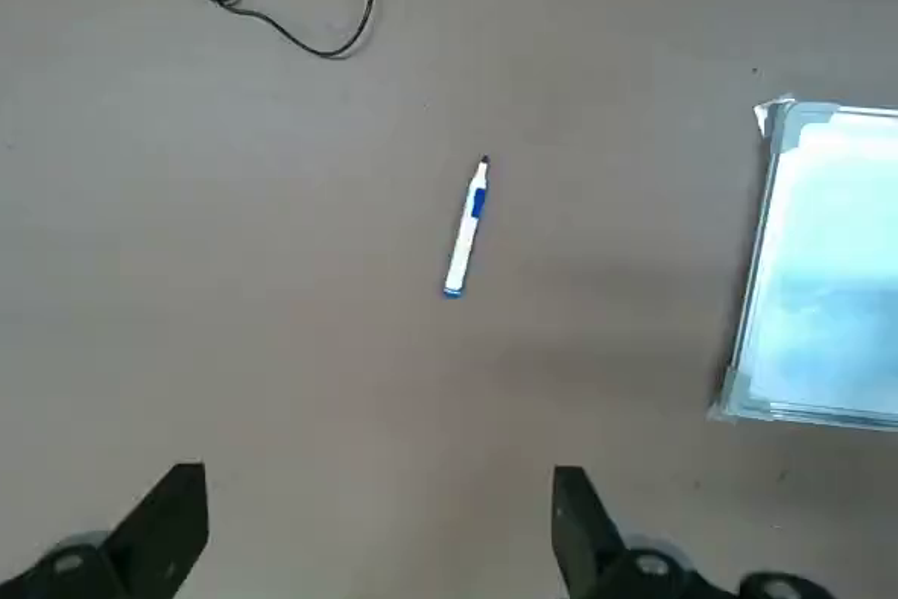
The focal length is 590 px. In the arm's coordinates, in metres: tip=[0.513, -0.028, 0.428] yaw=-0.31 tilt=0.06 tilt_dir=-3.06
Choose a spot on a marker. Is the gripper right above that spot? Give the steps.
Marker: pixel (477, 184)
Spot straight below the gripper: (438, 270)
Offset right in the picture ≈ 0.038 m
Offset up in the picture ≈ 0.081 m
Picture right, in the arm's axes = (cos(yaw), sin(yaw)) = (cos(-0.31), sin(-0.31)) = (0.952, -0.305)
Picture up, in the arm's axes = (-sin(yaw), cos(yaw)) = (0.305, 0.952)
Move = offset right · picture right + offset up · picture up = 0.038 · (0.952, -0.305) + 0.081 · (0.305, 0.952) = (0.061, 0.066) m
New position = tip + move = (0.513, -0.028) + (0.061, 0.066) = (0.574, 0.038) m
Distance to move = √(0.061² + 0.066²) = 0.090 m
Lined up (within 0.02 m)? 0.090 ≥ 0.02, so no
